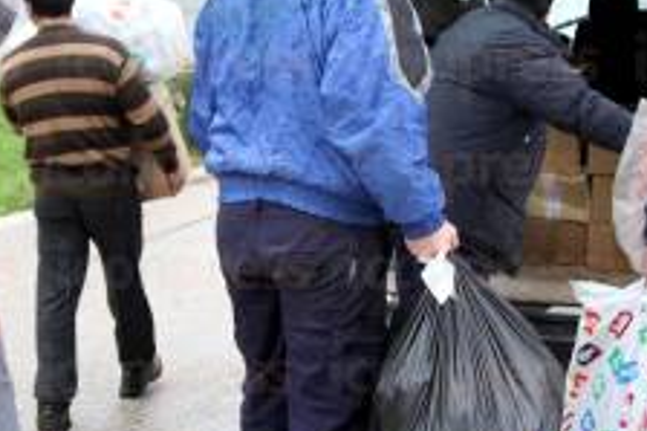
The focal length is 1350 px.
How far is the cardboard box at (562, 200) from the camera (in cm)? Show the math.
Opposite edges: (529, 198), (589, 198)
Real span ≈ 21.6 cm
Span in pixels = 589 - 529 = 60 px
Distance from the camera = focal length × real span / span in pixels = 1350 × 21.6 / 60 = 486.0 cm
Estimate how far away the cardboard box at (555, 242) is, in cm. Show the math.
Opposite edges: (524, 242), (586, 242)
Real span ≈ 22.3 cm
Span in pixels = 586 - 524 = 62 px
Distance from the camera = focal length × real span / span in pixels = 1350 × 22.3 / 62 = 485.6 cm
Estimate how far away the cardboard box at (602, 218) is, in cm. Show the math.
Opposite edges: (595, 172), (615, 278)
Real span ≈ 38.5 cm
Span in pixels = √((615 - 595)² + (278 - 172)²) = 108 px
Distance from the camera = focal length × real span / span in pixels = 1350 × 38.5 / 108 = 481.2 cm
